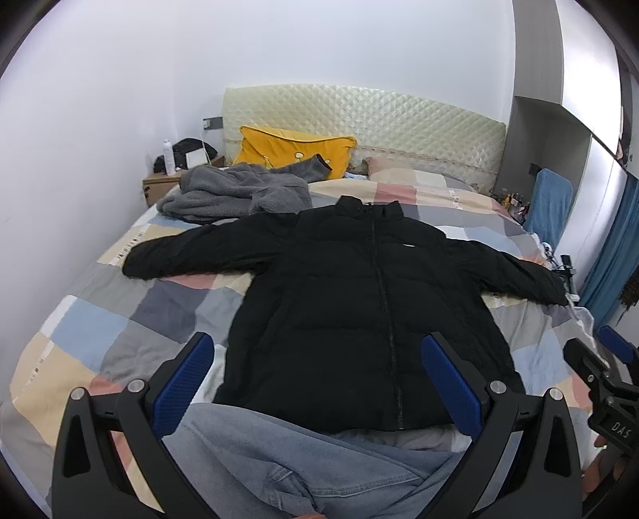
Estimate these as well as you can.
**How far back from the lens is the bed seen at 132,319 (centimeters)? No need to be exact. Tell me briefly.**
Looks like 43 cm.

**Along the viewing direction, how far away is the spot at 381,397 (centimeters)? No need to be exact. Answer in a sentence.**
Its depth is about 29 cm.

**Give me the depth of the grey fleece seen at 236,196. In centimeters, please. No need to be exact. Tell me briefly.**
83 cm or so.

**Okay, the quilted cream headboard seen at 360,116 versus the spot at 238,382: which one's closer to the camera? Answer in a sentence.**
The spot at 238,382 is closer to the camera.

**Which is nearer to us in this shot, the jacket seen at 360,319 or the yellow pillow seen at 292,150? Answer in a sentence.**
The jacket is closer.

